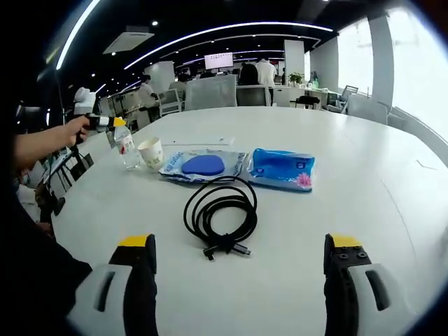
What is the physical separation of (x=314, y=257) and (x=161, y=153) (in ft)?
1.440

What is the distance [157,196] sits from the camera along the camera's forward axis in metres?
0.308

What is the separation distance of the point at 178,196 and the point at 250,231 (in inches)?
6.93

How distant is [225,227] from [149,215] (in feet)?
0.546

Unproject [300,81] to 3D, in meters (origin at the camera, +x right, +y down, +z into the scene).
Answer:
(1.496, -2.085, 2.687)

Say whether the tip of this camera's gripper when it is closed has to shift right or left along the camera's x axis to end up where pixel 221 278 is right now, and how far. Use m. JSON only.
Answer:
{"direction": "left", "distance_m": 0.030}

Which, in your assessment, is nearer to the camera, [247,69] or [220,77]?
[220,77]

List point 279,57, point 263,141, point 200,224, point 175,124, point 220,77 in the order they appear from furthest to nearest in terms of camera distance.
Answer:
1. point 279,57
2. point 220,77
3. point 175,124
4. point 263,141
5. point 200,224

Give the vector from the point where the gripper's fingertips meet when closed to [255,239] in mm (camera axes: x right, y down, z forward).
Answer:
(20, 51, 83)

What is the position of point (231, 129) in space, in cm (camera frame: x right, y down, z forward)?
(-1.5, -17.5, 60.7)

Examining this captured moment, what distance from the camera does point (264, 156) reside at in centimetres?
31.7

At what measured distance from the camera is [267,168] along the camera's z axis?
0.313 m

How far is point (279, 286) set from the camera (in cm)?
14.4

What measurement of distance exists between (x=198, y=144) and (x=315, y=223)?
0.452 meters

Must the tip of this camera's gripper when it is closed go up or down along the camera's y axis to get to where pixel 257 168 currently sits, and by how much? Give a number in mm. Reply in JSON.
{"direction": "up", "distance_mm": 62}

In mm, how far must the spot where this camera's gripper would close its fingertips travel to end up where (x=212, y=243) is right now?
105

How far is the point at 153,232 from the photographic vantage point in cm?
22.6

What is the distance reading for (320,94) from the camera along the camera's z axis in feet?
7.654

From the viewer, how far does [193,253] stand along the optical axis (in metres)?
0.195

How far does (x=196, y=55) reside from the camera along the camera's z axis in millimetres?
4238

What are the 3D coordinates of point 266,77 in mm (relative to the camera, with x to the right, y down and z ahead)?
(457, -1399, 1839)

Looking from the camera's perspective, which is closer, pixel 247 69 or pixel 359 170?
pixel 359 170

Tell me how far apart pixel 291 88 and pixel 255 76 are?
1.641 meters

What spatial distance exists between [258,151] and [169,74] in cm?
617.4

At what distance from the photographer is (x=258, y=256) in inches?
7.33

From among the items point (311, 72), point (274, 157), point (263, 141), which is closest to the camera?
point (274, 157)
